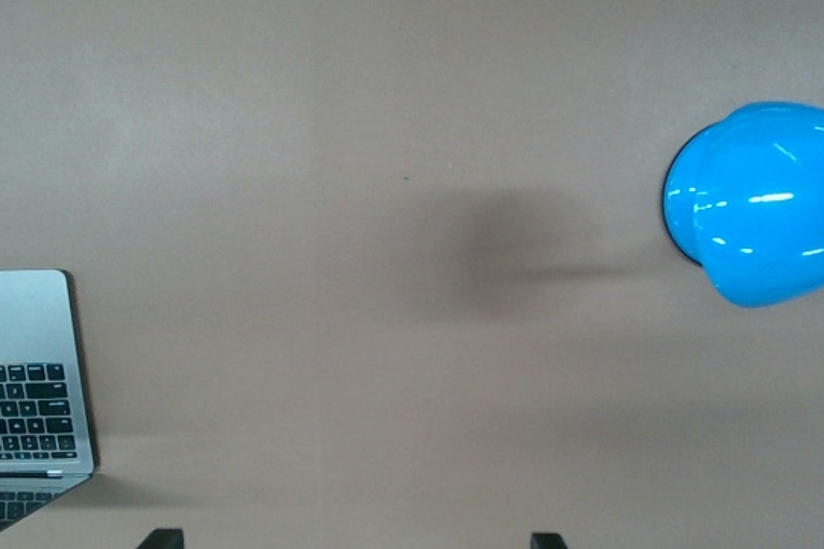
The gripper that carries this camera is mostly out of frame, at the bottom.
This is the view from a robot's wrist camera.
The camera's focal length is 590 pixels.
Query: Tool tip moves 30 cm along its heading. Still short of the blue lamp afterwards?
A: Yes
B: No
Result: B
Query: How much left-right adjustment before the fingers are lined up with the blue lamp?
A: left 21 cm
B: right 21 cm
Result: B
